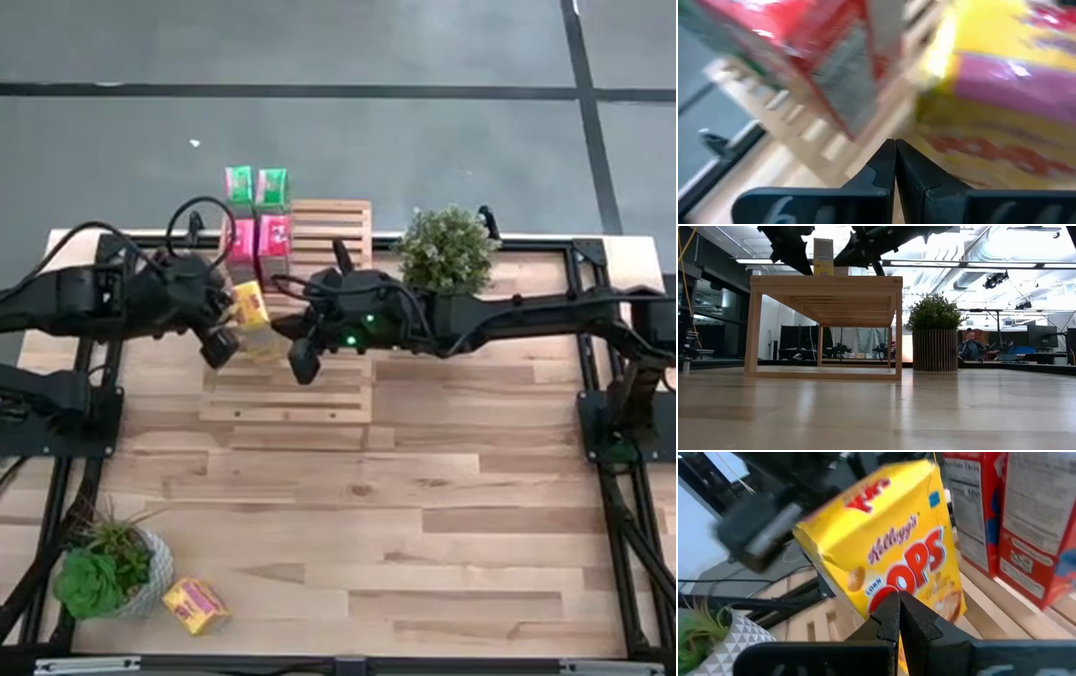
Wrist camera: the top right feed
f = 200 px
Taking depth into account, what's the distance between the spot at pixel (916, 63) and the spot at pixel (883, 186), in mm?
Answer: 171 millimeters.
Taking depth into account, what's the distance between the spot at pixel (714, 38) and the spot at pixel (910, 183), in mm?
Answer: 169 millimeters.
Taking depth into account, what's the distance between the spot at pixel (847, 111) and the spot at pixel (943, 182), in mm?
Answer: 85 millimeters.
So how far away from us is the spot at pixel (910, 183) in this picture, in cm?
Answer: 7.3 centimeters.
